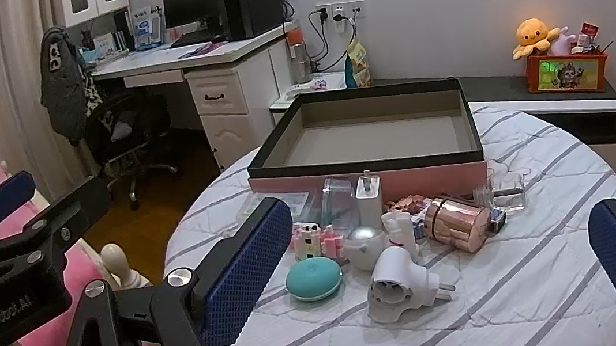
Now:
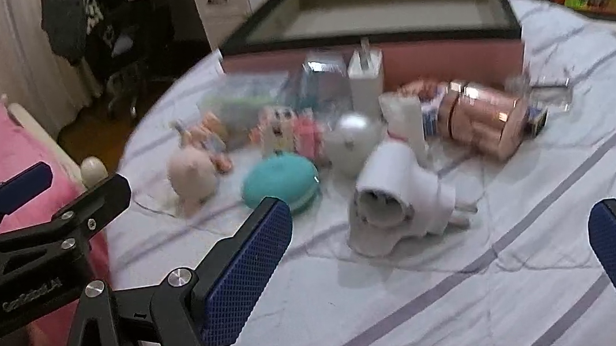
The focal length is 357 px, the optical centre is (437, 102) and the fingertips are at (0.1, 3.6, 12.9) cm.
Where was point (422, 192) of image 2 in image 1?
[416, 279]
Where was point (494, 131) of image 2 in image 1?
[464, 233]
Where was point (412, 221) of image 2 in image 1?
[411, 298]
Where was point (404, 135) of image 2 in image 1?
[401, 242]
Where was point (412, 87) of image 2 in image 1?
[404, 203]
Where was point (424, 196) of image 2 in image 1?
[418, 281]
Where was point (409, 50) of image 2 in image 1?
[399, 174]
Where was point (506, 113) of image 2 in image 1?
[473, 219]
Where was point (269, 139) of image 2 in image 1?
[301, 246]
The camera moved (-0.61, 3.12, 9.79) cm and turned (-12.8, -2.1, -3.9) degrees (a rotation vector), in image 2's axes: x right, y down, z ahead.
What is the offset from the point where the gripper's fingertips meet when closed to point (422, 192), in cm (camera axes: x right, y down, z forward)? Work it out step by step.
Match in image 1: (416, 279)
Lens distortion: too large to triangulate
Depth ≈ 17.9 cm
Right of the camera = (x − centre x) × depth ÷ focal length = (422 − 437) × 17.9 ÷ 357 = -0.8 cm
Down from the camera = (y − centre y) × depth ÷ focal length = (192 − 102) × 17.9 ÷ 357 = 4.5 cm
From the fingertips = (right, down, depth) − fingertips = (-0.8, 4.5, 17.9) − (0.1, 3.6, 12.9) = (-0.9, 0.9, 5.0) cm
Is that point where the fingertips would close? no
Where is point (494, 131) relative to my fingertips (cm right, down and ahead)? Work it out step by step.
Match in image 1: (464, 233)
Lens distortion: small
Corrected for the turn = (464, 233) rotated by (12.8, 2.1, 3.9) degrees = (470, 150)
Disparity in x = 470 − 494 = -24 px
Pixels from centre = 470 − 437 = 33 px
Depth = (focal length × move right − pixels from centre × move ahead) ÷ disparity = (357 × (-0.61) − 33 × 9.79) ÷ (-24) = (-217.77 − 323.07) ÷ (-24) = -540.84 ÷ (-24) = 22.5 cm
Right of the camera = (x − centre x) × depth ÷ focal length = (494 − 437) × 22.5 ÷ 357 = 3.6 cm
Down from the camera = (y − centre y) × depth ÷ focal length = (131 − 102) × 22.5 ÷ 357 = 1.8 cm
From the fingertips = (right, down, depth) − fingertips = (3.6, 1.8, 22.5) − (0.1, 3.6, 12.9) = (3.5, -1.8, 9.6) cm
Is that point where the fingertips would close? no
